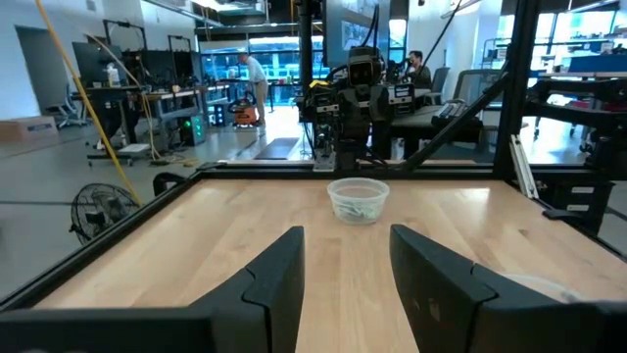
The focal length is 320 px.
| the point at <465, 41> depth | 4571 millimeters |
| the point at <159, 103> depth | 4241 millimeters |
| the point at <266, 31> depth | 4930 millimeters |
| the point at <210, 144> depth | 4674 millimeters |
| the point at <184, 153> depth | 4292 millimeters |
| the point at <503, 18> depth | 4294 millimeters |
